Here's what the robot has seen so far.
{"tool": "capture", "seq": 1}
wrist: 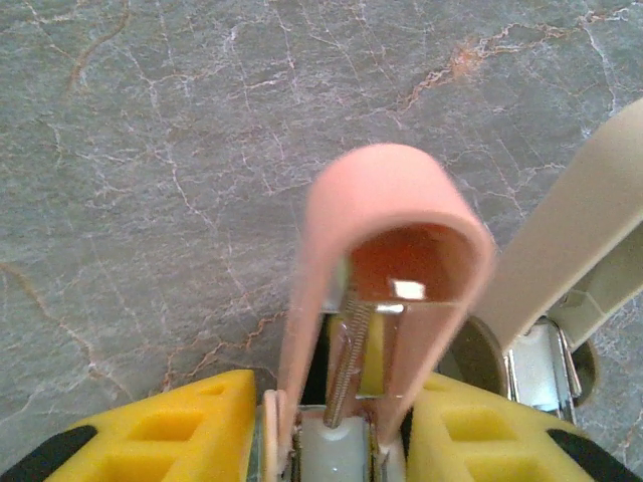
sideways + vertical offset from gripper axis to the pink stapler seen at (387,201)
0.3 inches to the right / 2.3 inches up.
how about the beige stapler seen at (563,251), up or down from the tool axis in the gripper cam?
Up.
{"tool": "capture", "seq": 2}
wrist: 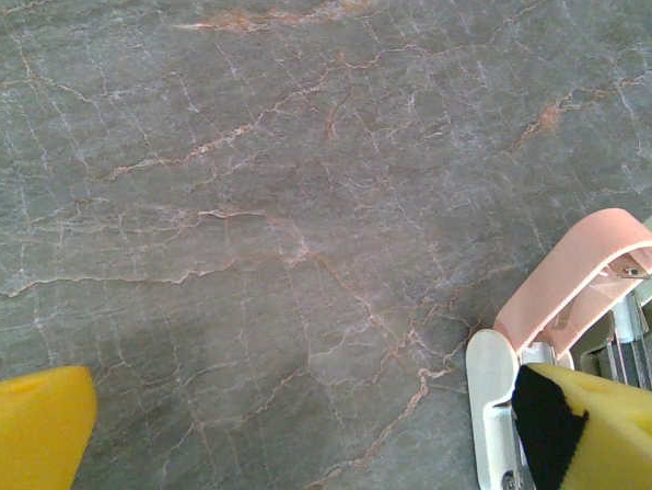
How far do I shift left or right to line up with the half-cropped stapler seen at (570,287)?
3.2 inches to the right.
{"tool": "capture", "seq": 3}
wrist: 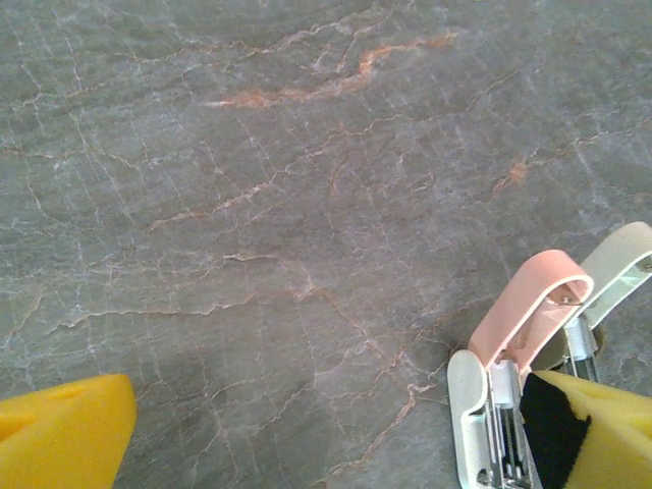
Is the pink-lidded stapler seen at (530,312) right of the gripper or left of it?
Right.
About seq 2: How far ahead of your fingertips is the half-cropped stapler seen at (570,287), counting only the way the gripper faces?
1.6 inches.
